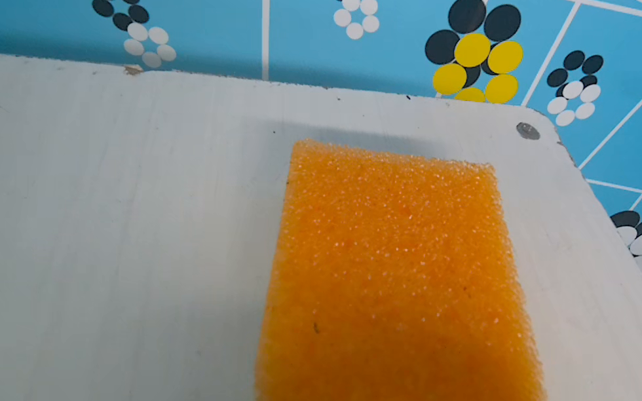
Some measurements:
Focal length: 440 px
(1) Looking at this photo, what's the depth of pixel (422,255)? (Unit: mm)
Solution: Roughly 113 millimeters.
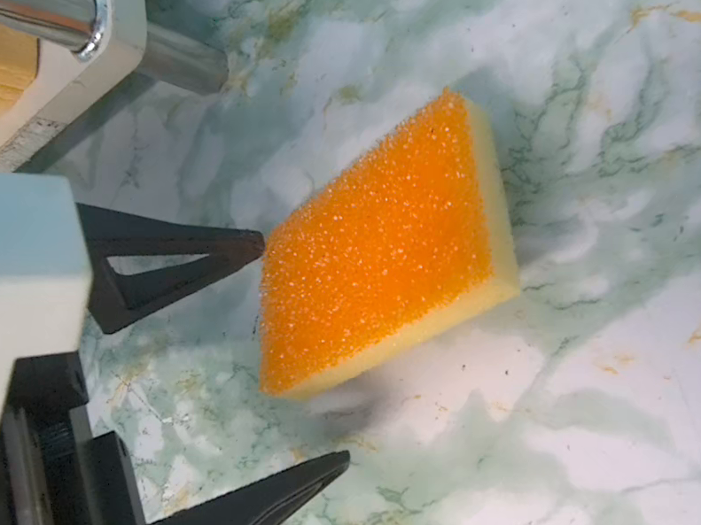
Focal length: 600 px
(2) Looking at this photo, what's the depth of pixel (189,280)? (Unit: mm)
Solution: Roughly 267 millimeters.
